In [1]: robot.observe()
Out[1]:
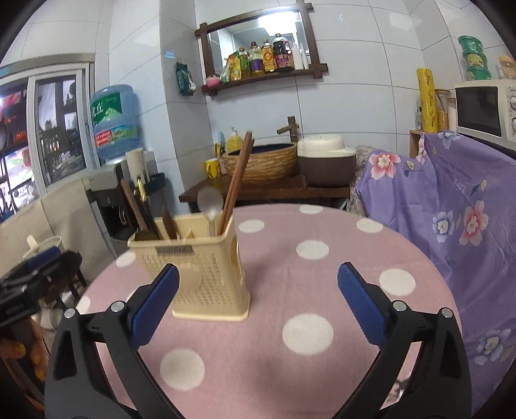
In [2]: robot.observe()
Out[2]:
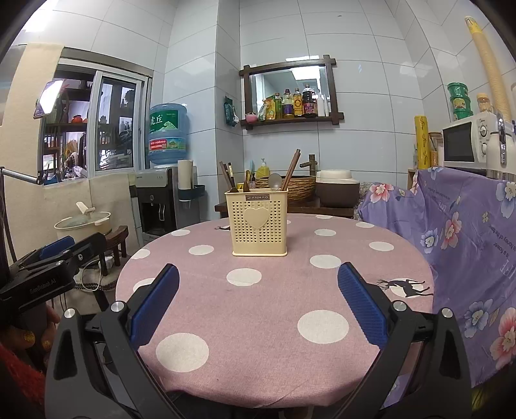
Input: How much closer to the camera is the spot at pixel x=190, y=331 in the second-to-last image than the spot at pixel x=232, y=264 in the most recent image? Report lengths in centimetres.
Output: 17.7 centimetres.
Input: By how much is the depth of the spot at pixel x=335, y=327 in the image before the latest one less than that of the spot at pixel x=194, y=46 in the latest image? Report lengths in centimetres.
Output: 84.4 centimetres.
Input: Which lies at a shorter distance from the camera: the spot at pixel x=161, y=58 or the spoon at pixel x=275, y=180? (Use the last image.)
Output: The spoon at pixel x=275, y=180.
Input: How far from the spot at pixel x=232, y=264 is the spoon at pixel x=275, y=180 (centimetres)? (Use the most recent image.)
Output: 22.4 centimetres.
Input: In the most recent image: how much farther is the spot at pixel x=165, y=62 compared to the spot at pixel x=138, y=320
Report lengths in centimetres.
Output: 111.5 centimetres.
